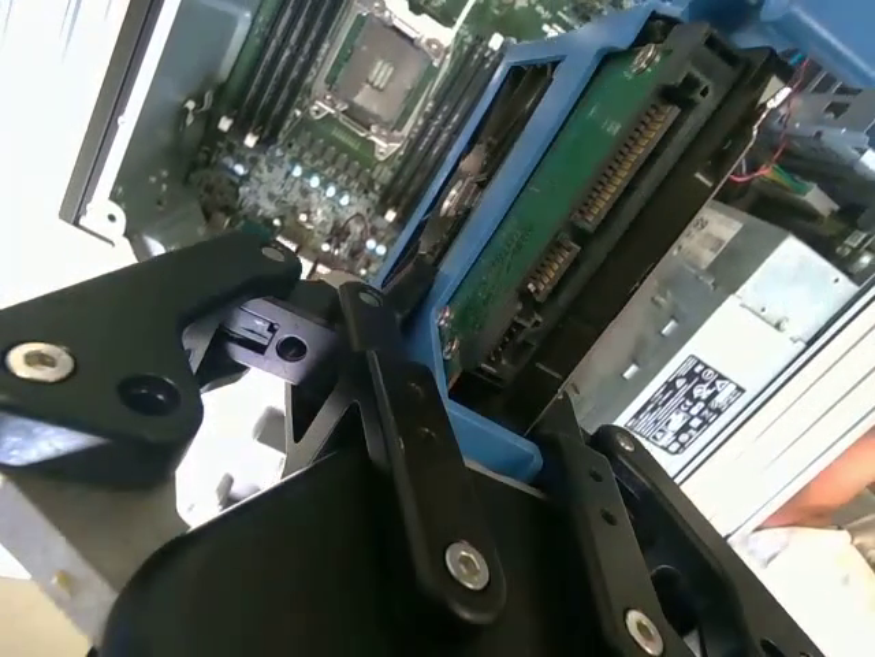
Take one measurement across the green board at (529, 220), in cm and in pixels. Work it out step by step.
Actual size ≈ 7.1 cm
Edges: (444, 341), (634, 73)
Apparent size = √((634 - 444)² + (341 - 73)²) = 329 px
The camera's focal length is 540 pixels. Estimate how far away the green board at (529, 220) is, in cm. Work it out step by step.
Distance = focal length × actual size / apparent size = 540 × 7.1 / 329 = 11.7 cm
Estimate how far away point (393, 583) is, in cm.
6.7
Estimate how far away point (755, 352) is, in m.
0.335
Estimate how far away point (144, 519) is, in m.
0.066
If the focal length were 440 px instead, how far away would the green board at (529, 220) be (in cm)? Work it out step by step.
Distance = focal length × actual size / apparent size = 440 × 7.1 / 329 = 9.5 cm
